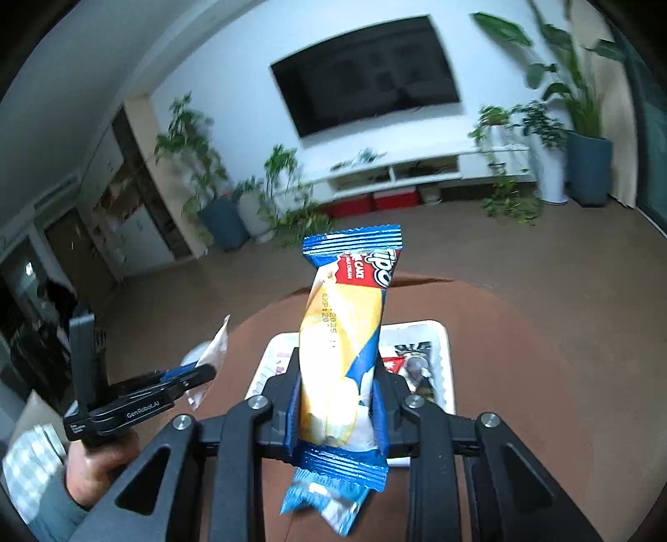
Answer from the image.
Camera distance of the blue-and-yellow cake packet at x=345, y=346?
It's roughly 10.0 cm from the lens.

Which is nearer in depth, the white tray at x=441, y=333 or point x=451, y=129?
The white tray at x=441, y=333.

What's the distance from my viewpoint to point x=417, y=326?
It's about 35.4 cm away.

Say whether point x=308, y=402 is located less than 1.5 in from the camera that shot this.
no

